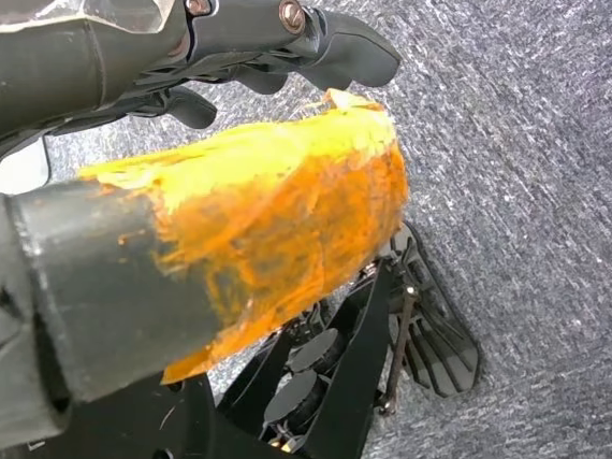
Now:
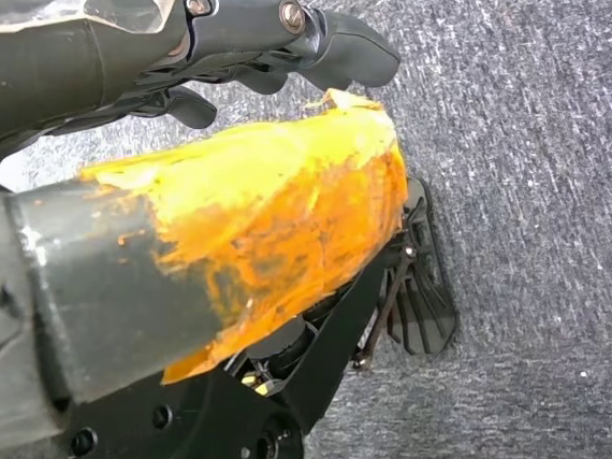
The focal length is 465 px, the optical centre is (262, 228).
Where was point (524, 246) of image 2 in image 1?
[520, 259]
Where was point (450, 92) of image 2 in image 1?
[409, 137]
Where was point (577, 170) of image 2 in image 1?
[545, 175]
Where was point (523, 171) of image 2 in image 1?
[496, 189]
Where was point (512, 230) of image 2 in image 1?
[504, 246]
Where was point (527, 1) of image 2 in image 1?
[451, 43]
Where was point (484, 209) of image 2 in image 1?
[472, 233]
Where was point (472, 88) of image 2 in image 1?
[427, 128]
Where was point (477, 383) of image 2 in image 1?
[520, 411]
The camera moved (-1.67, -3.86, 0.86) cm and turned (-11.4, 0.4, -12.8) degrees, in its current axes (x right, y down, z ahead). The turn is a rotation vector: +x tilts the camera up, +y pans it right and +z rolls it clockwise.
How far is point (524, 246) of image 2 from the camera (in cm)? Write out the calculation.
Match in image 1: (520, 259)
Lens distortion: small
Corrected for the turn = (520, 259) rotated by (11.4, -0.4, 12.8) degrees = (511, 223)
Disparity in y = 223 - 246 = -23 px
Pixels from centre = 223 - 228 = -5 px
Depth = (focal length * move down - pixels from centre * move ahead) / disparity = (465 * (-3.86) - (-5) * 0.86) / (-23) = (-1794.9 - (-4.3)) / (-23) = -1790.6 / (-23) = 77.9 cm
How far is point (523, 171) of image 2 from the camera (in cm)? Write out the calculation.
Match in image 1: (496, 189)
Lens distortion: small
Corrected for the turn = (496, 189) rotated by (11.4, -0.4, 12.8) degrees = (511, 149)
Disparity in y = 149 - 171 = -22 px
Pixels from centre = 149 - 228 = -79 px
Depth = (focal length * move down - pixels from centre * move ahead) / disparity = (465 * (-3.86) - (-79) * 0.86) / (-22) = (-1794.9 - (-67.94)) / (-22) = -1726.96 / (-22) = 78.5 cm
